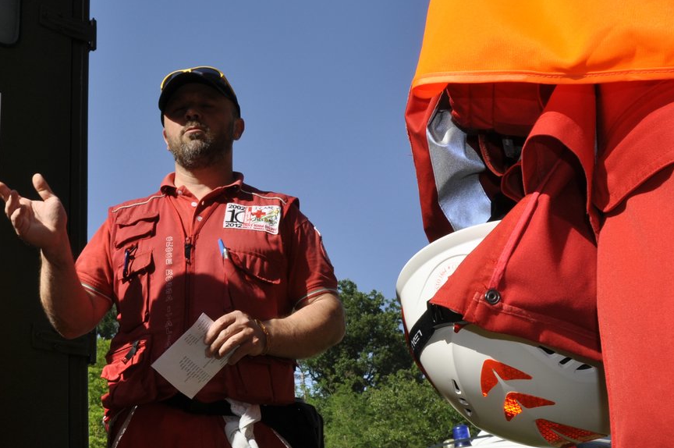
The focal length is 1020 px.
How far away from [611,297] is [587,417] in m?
0.24

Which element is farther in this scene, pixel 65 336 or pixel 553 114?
pixel 65 336

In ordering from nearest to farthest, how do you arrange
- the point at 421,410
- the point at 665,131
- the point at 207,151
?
the point at 665,131 < the point at 207,151 < the point at 421,410

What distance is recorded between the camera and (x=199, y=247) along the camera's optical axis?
284 centimetres

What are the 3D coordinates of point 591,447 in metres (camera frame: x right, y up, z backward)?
(1.95, -1.72, -7.87)

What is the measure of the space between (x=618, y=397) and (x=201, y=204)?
77.1 inches

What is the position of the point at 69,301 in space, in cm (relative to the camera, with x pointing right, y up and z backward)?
(-72, -21, -268)

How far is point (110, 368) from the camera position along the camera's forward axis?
270 centimetres

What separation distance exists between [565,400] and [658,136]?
0.36 m

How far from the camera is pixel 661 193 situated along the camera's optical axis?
1125mm

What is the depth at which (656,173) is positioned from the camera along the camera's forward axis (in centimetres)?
113

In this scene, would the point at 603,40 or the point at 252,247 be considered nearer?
the point at 603,40

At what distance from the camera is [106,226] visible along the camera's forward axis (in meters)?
3.00

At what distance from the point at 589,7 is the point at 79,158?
2510mm

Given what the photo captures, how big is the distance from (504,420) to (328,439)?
79.0 ft

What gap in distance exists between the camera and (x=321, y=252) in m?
2.98

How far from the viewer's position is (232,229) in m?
2.86

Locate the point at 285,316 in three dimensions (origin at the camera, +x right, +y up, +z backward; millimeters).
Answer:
(-149, -265, -2890)

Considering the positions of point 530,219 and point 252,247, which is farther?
point 252,247

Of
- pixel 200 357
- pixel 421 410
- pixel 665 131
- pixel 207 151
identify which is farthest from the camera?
pixel 421 410

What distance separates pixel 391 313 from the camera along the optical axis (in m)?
56.5

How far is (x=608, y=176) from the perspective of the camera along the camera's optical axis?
120 centimetres

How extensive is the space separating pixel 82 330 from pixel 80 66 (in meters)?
1.11
